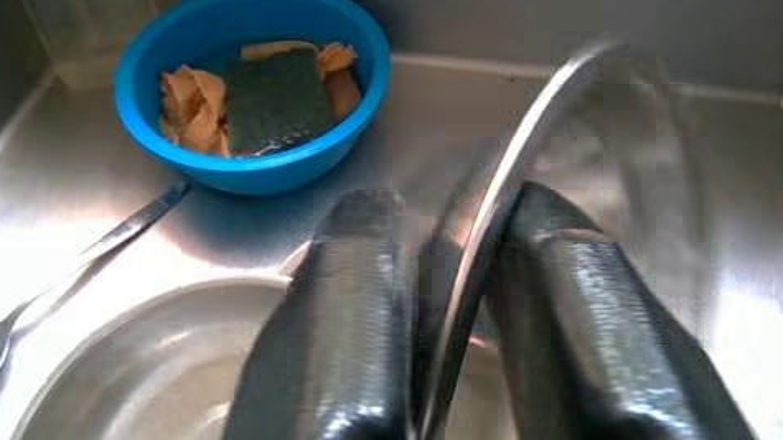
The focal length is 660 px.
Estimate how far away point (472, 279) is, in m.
0.08
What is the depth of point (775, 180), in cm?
38.7
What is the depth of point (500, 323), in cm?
8.3
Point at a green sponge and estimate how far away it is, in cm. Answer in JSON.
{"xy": [277, 98], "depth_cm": 40.5}
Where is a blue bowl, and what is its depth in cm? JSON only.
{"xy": [203, 32], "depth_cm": 42.7}
